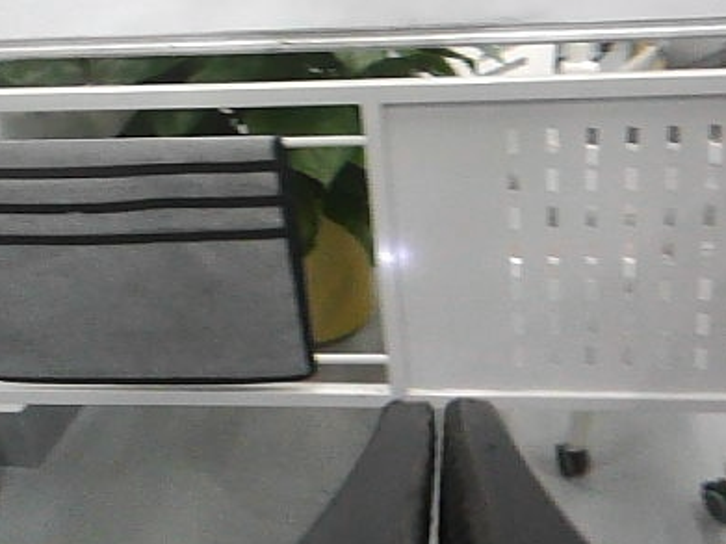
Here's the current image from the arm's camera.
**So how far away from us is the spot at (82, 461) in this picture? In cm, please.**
169.6 cm

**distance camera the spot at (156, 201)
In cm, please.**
98.0 cm

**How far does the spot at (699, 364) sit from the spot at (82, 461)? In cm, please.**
114.0 cm

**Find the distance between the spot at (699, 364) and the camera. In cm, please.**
98.6 cm

